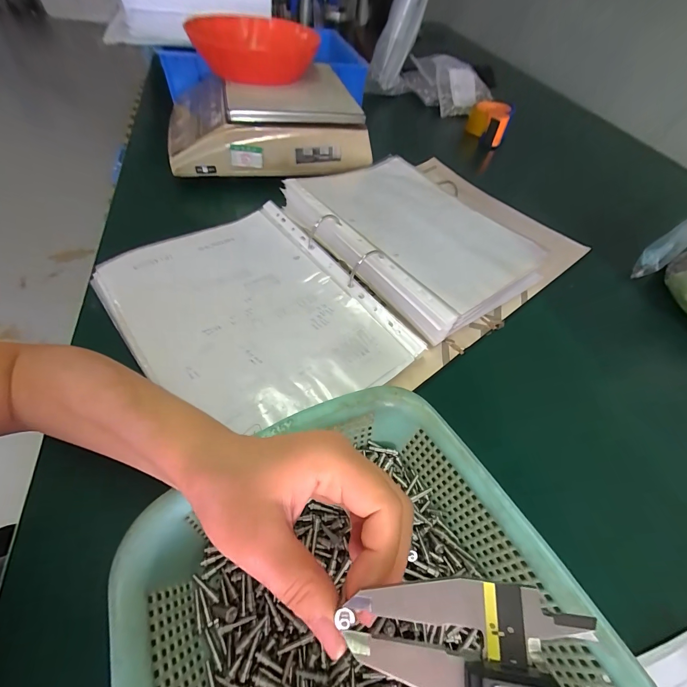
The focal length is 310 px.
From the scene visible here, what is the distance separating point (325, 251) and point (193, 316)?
0.174m

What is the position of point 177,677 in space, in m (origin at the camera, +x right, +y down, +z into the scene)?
(-0.089, 0.179, 0.169)

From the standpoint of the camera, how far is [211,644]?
0.653ft

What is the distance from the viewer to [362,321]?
0.350 meters

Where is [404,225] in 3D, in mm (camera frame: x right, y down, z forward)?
(84, -163, 432)

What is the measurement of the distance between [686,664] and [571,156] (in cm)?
124.5

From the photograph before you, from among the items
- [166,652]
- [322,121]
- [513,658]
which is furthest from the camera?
[322,121]

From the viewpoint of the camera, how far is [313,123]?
0.469 meters

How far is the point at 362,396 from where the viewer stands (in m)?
0.245

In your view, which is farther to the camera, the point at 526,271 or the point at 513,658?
the point at 526,271

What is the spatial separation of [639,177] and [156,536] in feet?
4.803

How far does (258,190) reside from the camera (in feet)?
1.732

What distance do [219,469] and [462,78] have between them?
100.2 centimetres

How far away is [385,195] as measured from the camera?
0.483 m

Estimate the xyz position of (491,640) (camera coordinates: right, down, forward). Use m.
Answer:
(0.052, 0.105, 0.112)

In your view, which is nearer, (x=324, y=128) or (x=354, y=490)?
(x=354, y=490)

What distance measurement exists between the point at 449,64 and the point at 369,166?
1.851 feet

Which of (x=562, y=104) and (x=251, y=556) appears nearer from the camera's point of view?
(x=251, y=556)

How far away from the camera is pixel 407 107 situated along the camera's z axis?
0.816 meters

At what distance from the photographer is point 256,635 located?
19.8 cm

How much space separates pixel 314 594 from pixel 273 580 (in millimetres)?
18

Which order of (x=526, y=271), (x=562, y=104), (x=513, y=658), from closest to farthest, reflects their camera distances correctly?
(x=513, y=658)
(x=526, y=271)
(x=562, y=104)

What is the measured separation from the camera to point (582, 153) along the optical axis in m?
0.997
